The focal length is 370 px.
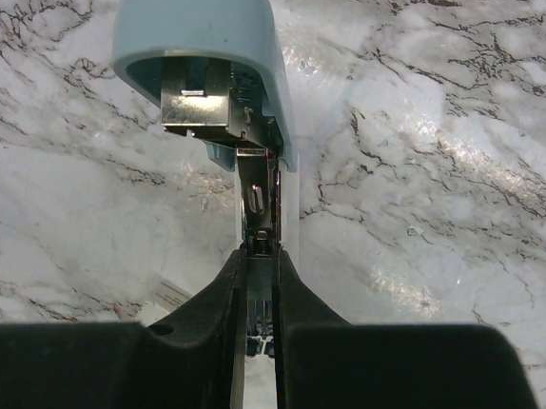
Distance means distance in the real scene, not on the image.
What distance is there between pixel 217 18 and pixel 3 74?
17.6 cm

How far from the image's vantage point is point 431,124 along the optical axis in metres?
0.163

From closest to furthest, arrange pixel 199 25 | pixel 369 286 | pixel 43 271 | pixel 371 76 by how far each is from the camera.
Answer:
pixel 199 25
pixel 371 76
pixel 369 286
pixel 43 271

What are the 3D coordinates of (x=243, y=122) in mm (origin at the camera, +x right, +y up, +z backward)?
(-7, 20, -92)

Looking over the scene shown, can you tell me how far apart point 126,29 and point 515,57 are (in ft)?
0.516

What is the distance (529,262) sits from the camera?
17.1 centimetres

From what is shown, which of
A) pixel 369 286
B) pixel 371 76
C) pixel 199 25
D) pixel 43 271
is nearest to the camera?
pixel 199 25

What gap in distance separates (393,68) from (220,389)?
0.470ft

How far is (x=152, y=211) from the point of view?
191 millimetres

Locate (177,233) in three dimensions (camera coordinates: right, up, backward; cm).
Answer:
(-4.9, -1.5, -19.2)

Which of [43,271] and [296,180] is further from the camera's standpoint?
[43,271]

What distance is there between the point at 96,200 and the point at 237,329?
13.1 cm

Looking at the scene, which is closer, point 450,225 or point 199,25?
point 199,25

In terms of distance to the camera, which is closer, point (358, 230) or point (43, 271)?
point (358, 230)

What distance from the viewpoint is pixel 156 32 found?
62 mm

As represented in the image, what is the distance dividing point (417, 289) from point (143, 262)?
14.1cm

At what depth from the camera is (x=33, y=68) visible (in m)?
0.182

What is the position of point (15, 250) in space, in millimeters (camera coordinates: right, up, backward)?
(-143, -26, -207)

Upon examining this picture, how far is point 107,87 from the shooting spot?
0.179 metres

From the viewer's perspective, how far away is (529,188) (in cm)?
16.4

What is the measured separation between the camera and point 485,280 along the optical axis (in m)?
0.175

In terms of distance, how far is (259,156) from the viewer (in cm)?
12.2

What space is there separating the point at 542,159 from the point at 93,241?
0.220 metres
